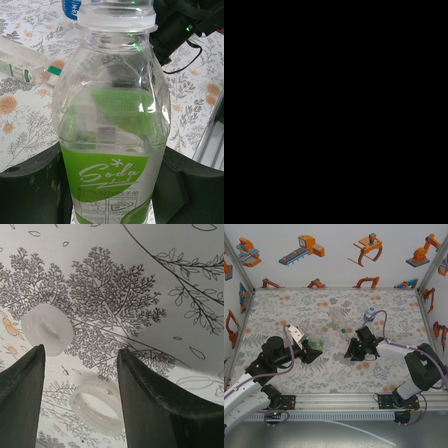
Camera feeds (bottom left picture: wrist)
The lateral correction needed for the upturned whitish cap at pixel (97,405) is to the right.
